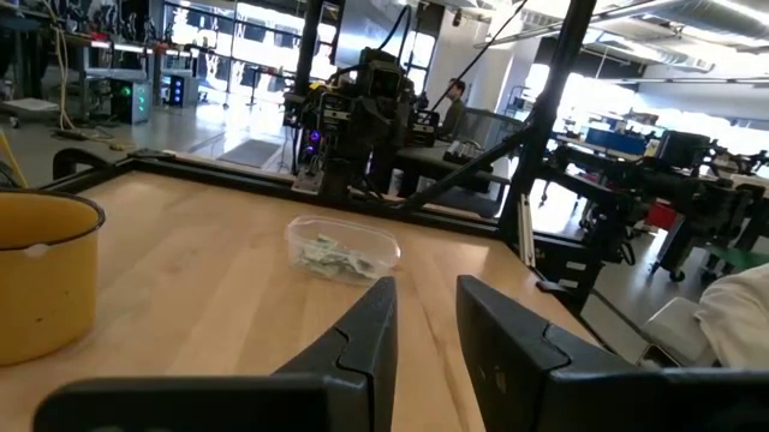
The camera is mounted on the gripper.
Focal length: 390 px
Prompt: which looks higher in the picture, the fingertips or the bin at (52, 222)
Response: the bin at (52, 222)

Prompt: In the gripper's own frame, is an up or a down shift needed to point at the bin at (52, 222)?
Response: down

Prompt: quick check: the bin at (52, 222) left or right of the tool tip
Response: left

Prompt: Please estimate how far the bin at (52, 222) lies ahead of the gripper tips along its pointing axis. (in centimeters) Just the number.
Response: 19.8

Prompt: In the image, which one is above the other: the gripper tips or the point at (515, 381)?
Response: the gripper tips

